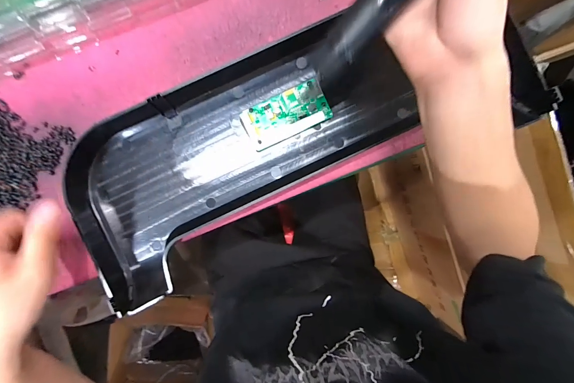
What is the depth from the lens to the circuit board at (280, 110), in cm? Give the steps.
Edge pixels: (246, 134), (325, 97)
True size across the view ≈ 9.8 cm
Size in the image = √((325 - 246)² + (134 - 97)²) = 87 px
Focal length ≈ 290 px
Distance from the camera = focal length · true size / size in the image = 290 · 9.8 / 87 = 32.7 cm
